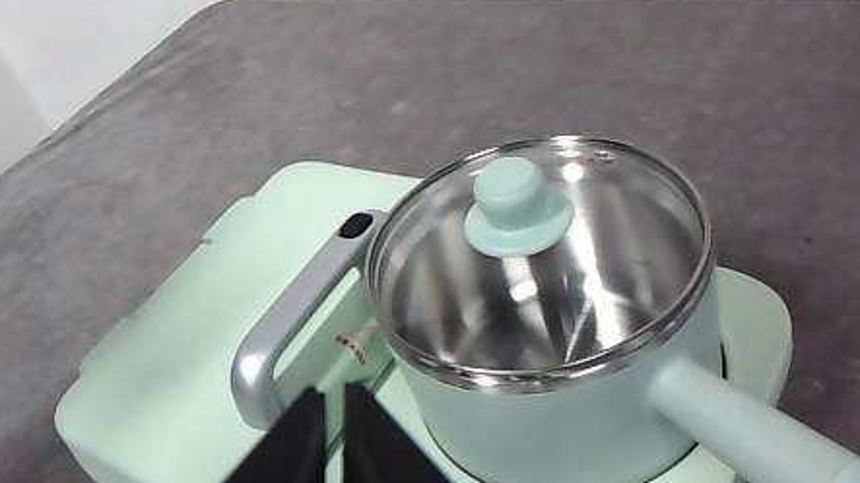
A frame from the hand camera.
1. What is the separation between the fingertips and the lid at x=542, y=255 in millimetres? Leave out the unit.
302
